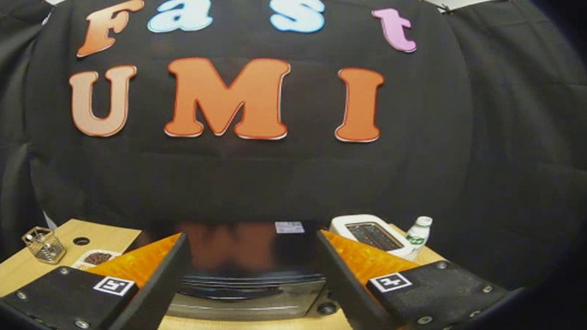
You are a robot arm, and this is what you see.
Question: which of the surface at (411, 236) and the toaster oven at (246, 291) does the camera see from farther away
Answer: the surface at (411, 236)

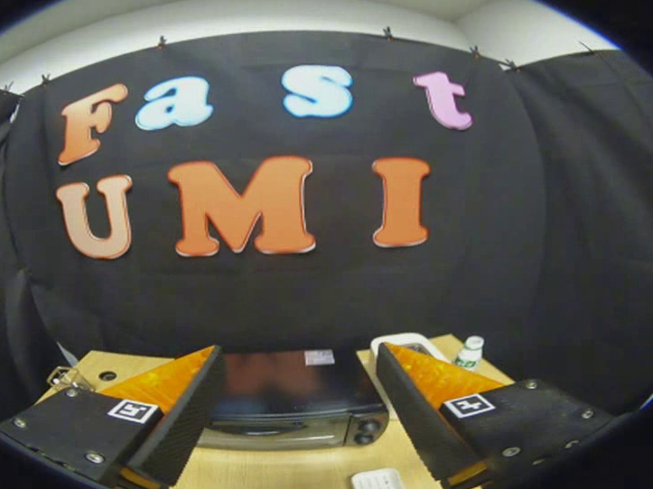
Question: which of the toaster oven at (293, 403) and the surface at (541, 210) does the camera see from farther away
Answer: the surface at (541, 210)

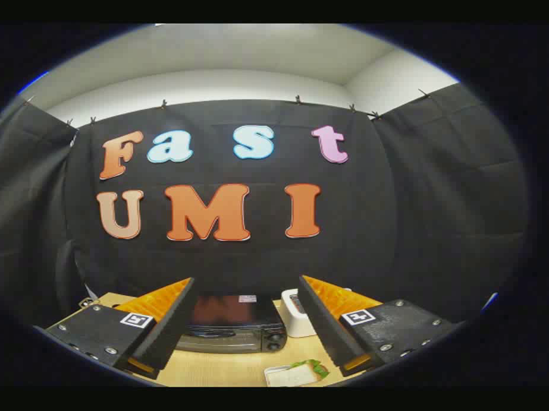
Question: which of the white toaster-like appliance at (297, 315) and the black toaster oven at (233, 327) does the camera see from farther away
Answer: the white toaster-like appliance

